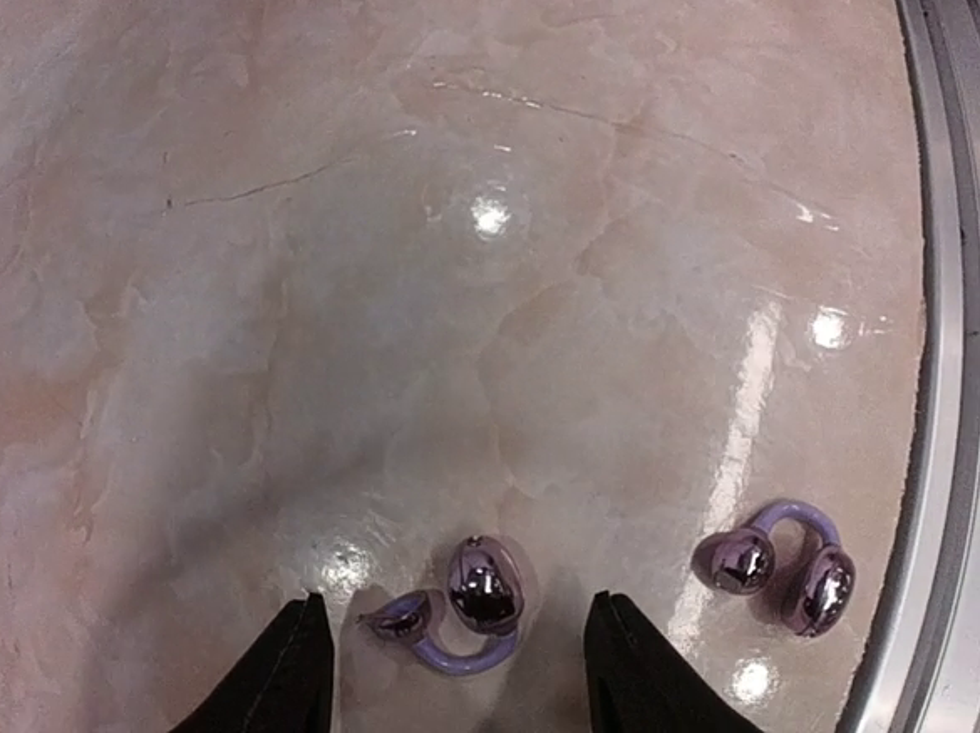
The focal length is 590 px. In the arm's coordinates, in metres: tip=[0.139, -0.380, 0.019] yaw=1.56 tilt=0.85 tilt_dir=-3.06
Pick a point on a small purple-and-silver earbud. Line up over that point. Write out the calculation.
Small purple-and-silver earbud: pixel (739, 564)
Going straight down, the gripper lands at: (456, 624)
Offset right in the image ≈ 0.053 m
Offset up in the image ≈ 0.007 m
Image right, in the arm's axes = (cos(yaw), sin(yaw)) = (cos(1.56), sin(1.56)) = (0.011, 1.000)
Image up, in the arm's axes = (-sin(yaw), cos(yaw)) = (-1.000, 0.011)
Move = offset right × image right + offset up × image up = 0.053 × (0.011, 1.000) + 0.007 × (-1.000, 0.011) = (-0.006, 0.053) m
New position = tip + move = (0.139, -0.380) + (-0.006, 0.053) = (0.133, -0.327) m
Length of the move = √((-0.006)² + 0.053²) = 0.053 m
Lined up to begin with (within 0.02 m)? 0.053 ≥ 0.02, so no
